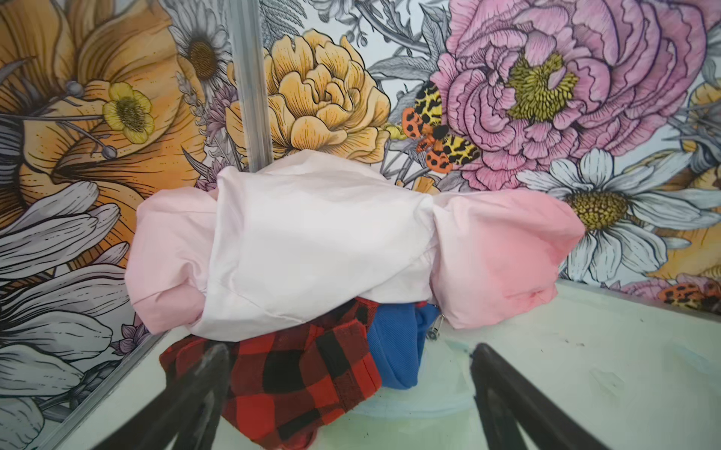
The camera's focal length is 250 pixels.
Query: Please report the left/right offset of the red-and-black checked cloth at pixel <304, 374> from the gripper.
Result: Left 1.6 inches.
Query: How far away is the blue cloth at pixel <401, 322> from the hand's fingertips?
Result: Approximately 7.7 inches.
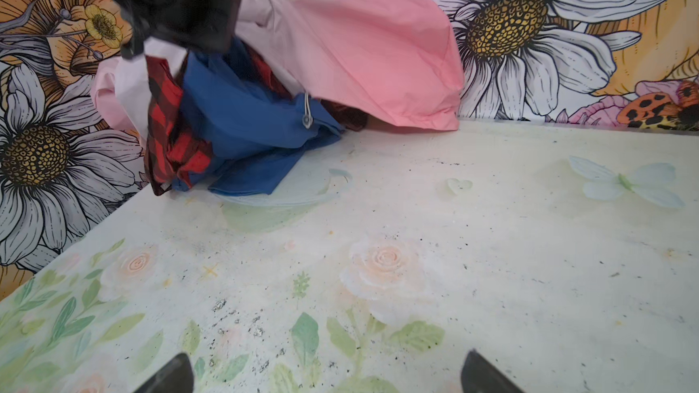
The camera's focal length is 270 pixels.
Query: Please report the left/right offset of the blue cloth at pixel <235, 113> from the gripper.
Result: Left 5.1 inches.
Query: How far away is the red-and-black checked cloth at pixel <178, 154> from the hand's fingertips?
Result: Approximately 16.4 inches.
